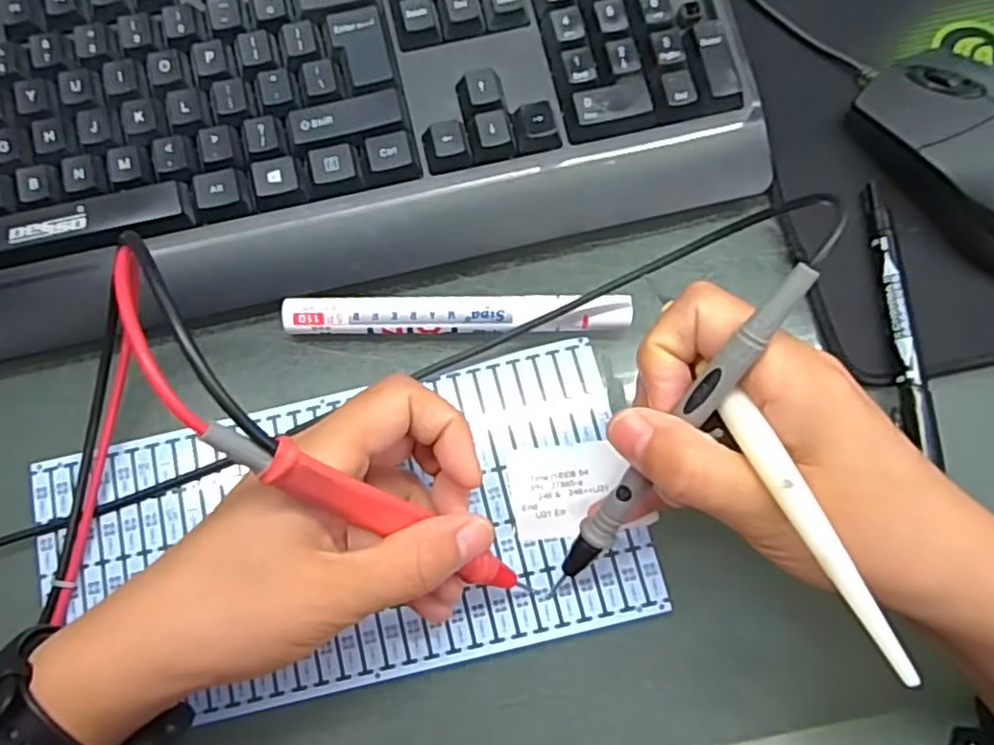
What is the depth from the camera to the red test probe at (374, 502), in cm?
22.2
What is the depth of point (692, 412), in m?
0.223
